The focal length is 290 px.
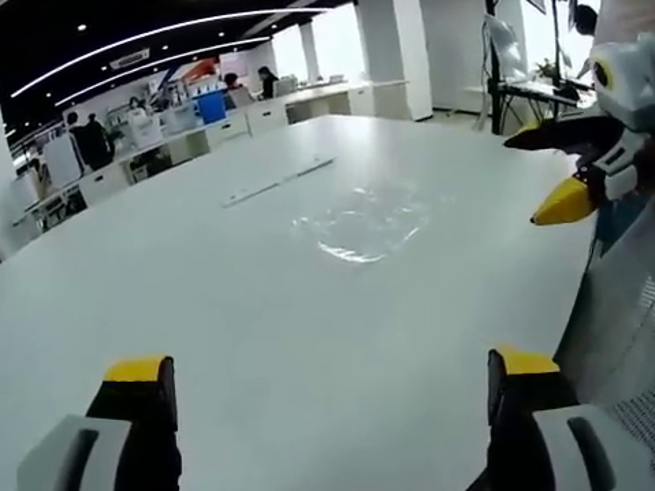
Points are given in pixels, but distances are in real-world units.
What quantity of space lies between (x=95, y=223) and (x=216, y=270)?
0.658 m

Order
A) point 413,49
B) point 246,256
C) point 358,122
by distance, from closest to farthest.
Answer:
1. point 246,256
2. point 358,122
3. point 413,49

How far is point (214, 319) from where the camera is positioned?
12.48 inches

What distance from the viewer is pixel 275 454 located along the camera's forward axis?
0.178 m

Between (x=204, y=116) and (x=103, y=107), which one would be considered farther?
(x=103, y=107)

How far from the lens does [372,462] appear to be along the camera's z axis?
16.4 centimetres

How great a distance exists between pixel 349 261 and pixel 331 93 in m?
3.053

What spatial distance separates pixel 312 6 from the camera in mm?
4505

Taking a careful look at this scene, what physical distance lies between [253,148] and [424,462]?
3.560 feet

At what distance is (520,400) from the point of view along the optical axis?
6.5 centimetres

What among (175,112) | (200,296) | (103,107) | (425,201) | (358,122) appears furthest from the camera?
(103,107)

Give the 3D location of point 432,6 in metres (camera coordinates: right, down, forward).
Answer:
(1.704, -3.816, 3.250)

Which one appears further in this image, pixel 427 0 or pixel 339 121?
pixel 427 0

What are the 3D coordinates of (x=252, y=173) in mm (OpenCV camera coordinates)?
(-206, -196, 758)

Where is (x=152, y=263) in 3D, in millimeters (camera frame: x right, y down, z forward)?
(-309, 36, 447)

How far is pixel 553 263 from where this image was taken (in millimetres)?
283

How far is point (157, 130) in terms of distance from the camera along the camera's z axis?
187.0cm

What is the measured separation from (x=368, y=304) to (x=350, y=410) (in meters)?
0.123

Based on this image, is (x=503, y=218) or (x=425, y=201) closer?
(x=503, y=218)

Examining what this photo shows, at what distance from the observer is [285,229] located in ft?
1.536

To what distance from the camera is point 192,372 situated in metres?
0.252

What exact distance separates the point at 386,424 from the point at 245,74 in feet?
23.059

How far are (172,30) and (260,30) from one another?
227.8 centimetres
